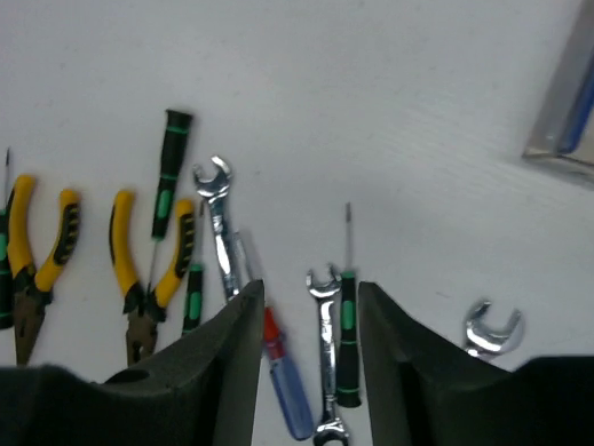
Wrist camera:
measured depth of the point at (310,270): 33 centimetres
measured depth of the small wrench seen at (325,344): 33 centimetres
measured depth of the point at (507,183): 30 centimetres
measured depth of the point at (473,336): 31 centimetres
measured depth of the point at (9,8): 35 centimetres
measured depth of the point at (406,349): 9 centimetres
